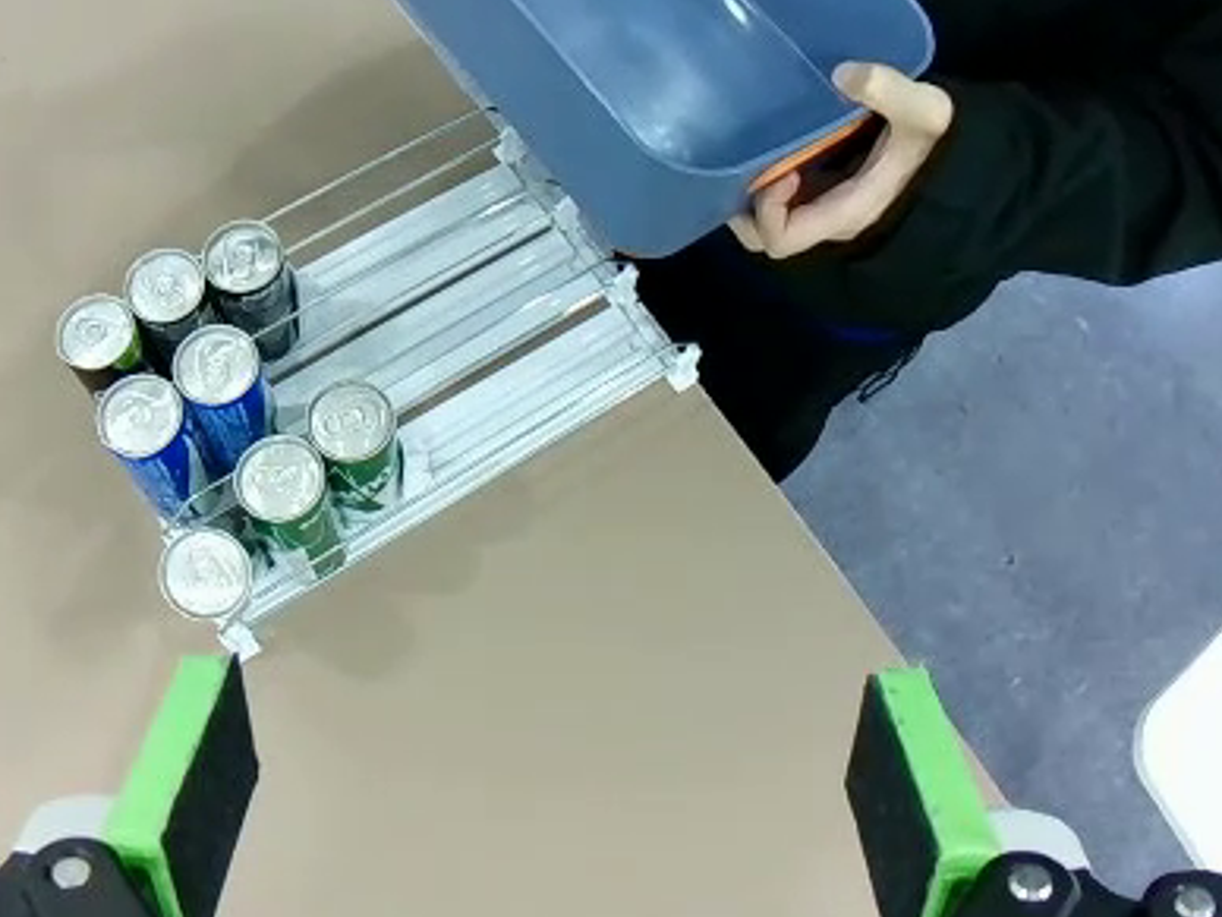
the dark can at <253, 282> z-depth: 69.0 centimeters
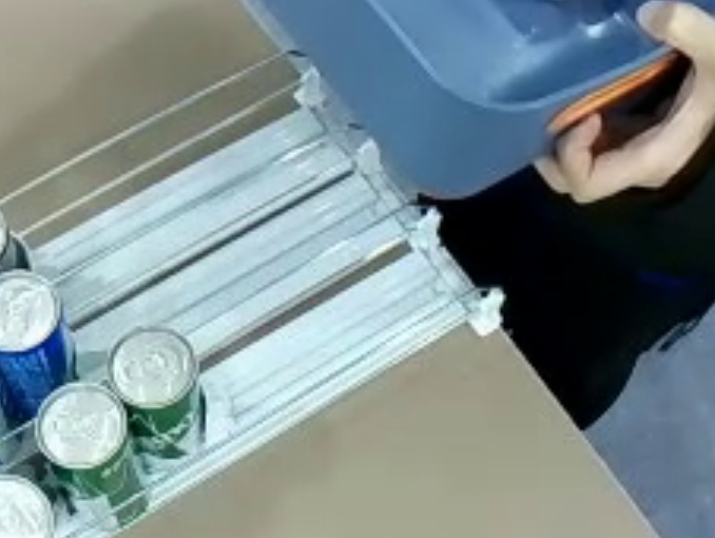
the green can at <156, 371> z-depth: 63.8 centimeters
